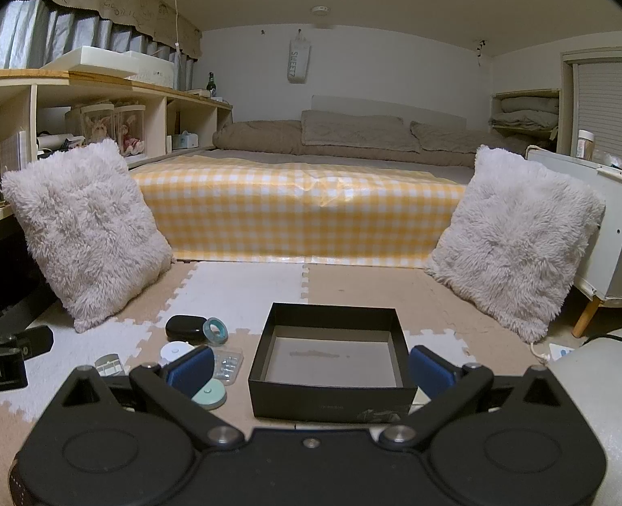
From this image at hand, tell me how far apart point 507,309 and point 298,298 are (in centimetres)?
44.5

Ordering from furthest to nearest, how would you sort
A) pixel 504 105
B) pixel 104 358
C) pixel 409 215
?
pixel 504 105 → pixel 409 215 → pixel 104 358

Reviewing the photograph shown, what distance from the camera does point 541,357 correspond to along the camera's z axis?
1.361ft

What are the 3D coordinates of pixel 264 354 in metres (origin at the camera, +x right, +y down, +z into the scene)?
(-0.067, 0.144, 0.409)

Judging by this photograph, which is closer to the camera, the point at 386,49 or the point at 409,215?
the point at 409,215

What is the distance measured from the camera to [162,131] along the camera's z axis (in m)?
1.035

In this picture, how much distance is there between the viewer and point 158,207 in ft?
2.313

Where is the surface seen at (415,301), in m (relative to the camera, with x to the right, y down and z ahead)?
(0.228, 0.103, 0.620)

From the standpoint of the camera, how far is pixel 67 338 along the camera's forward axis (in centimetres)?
42.6

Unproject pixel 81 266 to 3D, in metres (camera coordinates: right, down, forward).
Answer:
(-0.437, 0.018, 0.450)

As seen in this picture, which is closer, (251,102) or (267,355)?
(267,355)

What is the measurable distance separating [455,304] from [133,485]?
681mm

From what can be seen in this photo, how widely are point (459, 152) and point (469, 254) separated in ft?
4.680

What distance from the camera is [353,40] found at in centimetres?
175.2

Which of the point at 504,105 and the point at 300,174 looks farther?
the point at 504,105

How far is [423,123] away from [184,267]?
1.927 meters

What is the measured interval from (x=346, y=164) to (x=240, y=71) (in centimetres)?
109.0

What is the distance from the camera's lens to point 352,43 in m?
1.764

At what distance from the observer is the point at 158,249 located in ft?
2.155

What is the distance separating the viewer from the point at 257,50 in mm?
1781

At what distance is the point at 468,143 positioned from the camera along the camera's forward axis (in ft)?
5.805

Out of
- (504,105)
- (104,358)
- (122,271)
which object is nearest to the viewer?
(104,358)

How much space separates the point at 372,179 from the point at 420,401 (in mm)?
524
